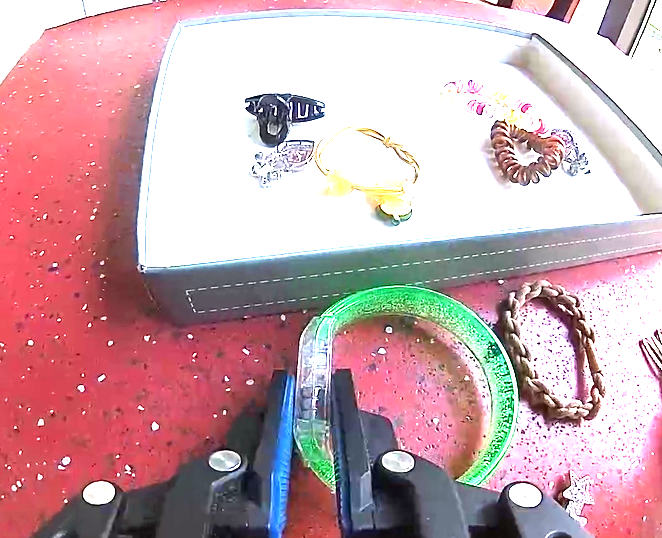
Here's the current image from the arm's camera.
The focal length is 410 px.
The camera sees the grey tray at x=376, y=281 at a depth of 14.0 cm.
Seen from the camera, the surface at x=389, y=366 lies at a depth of 14.0 cm.
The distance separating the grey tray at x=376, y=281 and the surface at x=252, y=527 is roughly 9.3 cm.
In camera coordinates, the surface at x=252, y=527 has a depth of 6.1 cm.
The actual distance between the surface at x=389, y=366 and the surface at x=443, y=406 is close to 2.4 cm.
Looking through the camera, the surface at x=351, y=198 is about 18.0 cm away.
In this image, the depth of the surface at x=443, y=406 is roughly 13.3 cm.
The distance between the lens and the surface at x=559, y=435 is 12.7 cm.
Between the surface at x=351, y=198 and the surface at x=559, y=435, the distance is 13.2 cm.
